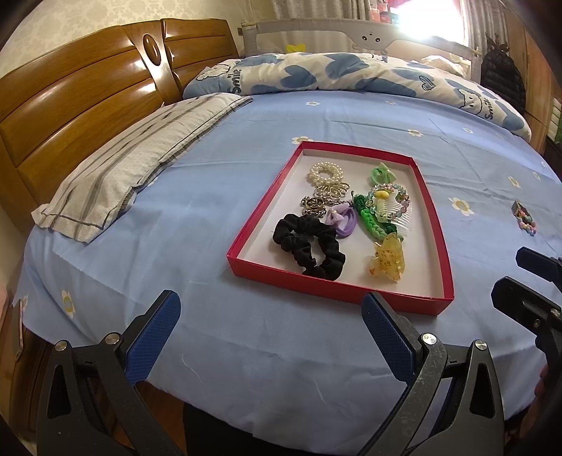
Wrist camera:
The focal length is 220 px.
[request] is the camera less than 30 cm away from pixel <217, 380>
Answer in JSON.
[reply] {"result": true}
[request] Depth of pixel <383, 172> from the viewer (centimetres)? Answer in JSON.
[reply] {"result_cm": 30.2}
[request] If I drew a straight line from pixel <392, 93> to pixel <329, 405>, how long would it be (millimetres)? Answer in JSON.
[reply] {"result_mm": 1034}
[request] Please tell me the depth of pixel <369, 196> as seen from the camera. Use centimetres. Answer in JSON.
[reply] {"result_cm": 25.6}
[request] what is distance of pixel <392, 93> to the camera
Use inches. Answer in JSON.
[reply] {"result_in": 27.1}
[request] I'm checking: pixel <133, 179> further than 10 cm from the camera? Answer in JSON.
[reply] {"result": true}
